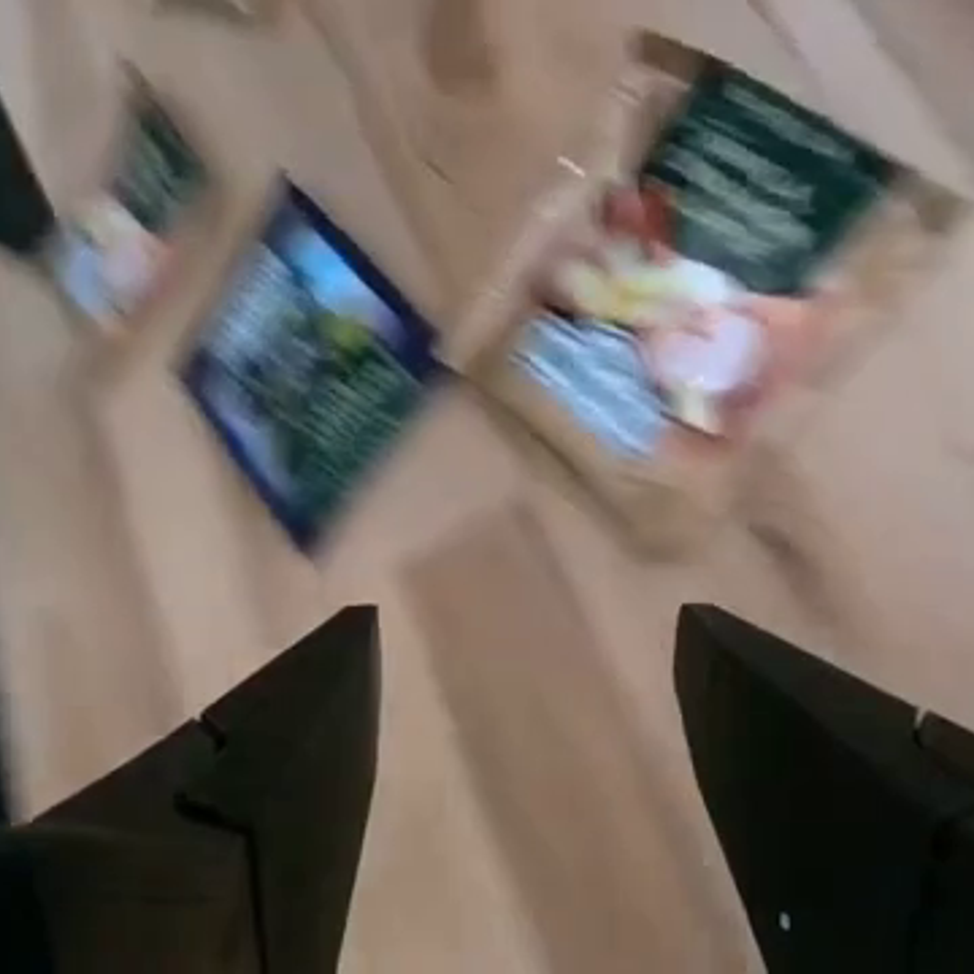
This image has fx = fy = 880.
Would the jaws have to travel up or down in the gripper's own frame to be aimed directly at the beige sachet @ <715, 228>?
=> Up
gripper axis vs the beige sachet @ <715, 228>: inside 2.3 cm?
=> No
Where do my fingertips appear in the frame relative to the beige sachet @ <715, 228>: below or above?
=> Below
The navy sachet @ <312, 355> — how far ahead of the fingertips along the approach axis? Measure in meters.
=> Approx. 0.114 m
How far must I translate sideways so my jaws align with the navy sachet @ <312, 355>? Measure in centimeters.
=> Left 4.6 cm
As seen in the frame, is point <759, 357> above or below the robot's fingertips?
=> Above
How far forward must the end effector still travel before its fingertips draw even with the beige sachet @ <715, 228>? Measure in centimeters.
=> Approx. 6.5 cm
